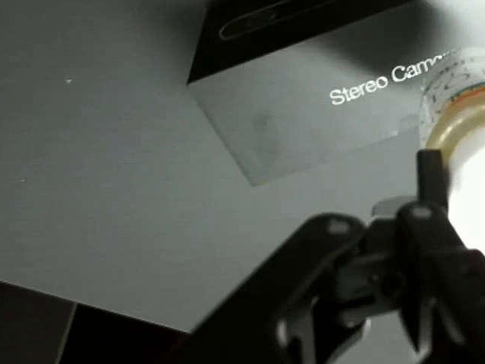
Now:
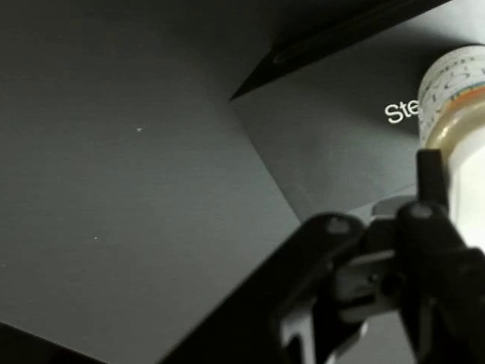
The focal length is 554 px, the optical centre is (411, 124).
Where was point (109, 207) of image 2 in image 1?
[34, 153]
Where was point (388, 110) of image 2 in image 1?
[333, 94]
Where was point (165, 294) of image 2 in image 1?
[92, 230]
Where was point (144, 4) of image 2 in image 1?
out of view
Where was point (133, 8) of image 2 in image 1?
out of view
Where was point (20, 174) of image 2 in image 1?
out of view
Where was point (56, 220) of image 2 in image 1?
out of view
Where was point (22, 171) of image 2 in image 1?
out of view
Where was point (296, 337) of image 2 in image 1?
on the gripper
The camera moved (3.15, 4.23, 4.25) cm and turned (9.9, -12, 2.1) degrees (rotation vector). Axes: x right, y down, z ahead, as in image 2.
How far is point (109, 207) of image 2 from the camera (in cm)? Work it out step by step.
Match in image 1: (34, 153)
Lens distortion: small
Without the rotation = (34, 153) rotated by (-9.9, 12, -2.1) degrees = (181, 253)
Parallax in x = 181 - 109 = 72 px
Pixels from centre = 181 - 411 = -230 px
Depth = (focal length × move right - pixels from centre × move ahead) / parallax = (554 × 3.15 - (-230) × 4.25) / 72 = (1745.1 - (-977.5)) / 72 = 2722.6 / 72 = 37.8 cm
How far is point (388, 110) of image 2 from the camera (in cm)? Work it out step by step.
Match in image 1: (333, 94)
Lens distortion: small
Without the rotation = (333, 94) rotated by (-9.9, 12, -2.1) degrees = (450, 191)
Parallax in y = 191 - 110 = 81 px
Pixels from centre = 191 - 124 = 67 px
Depth = (focal length × move down - pixels from centre × move ahead) / parallax = (554 × 4.23 - 67 × 4.25) / 81 = (2343.42 - 284.75) / 81 = 2058.67 / 81 = 25.4 cm
